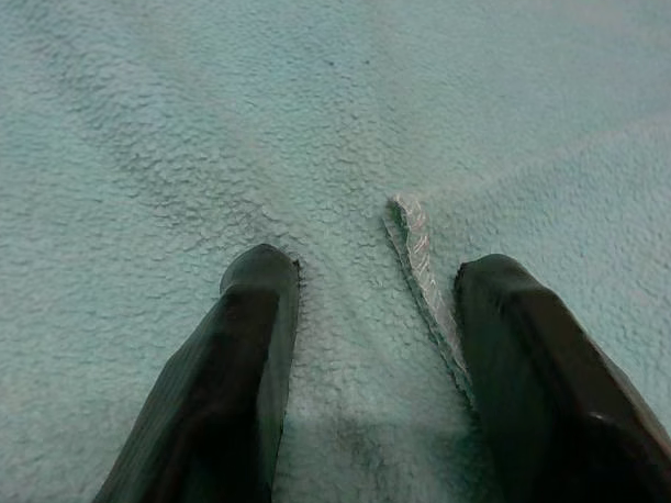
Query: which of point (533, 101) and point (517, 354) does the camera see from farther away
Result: point (533, 101)
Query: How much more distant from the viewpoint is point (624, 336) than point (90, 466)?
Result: approx. 2.5 centimetres
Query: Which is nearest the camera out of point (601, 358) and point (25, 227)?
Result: point (601, 358)
